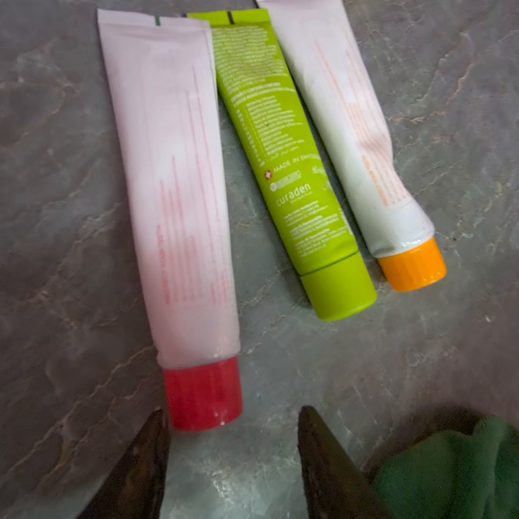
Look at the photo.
Input: Looking at this photo, which direction (right or left) should the gripper shift to line up with the green cloth at pixel (485, 474)?
Output: right
Input: I need the tube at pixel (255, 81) at the green cloth at pixel (485, 474). Do I move it left or right in the picture?
Output: right
Input: On screen, is the tube positioned down or up compared with the green cloth at pixel (485, 474)?
Output: up
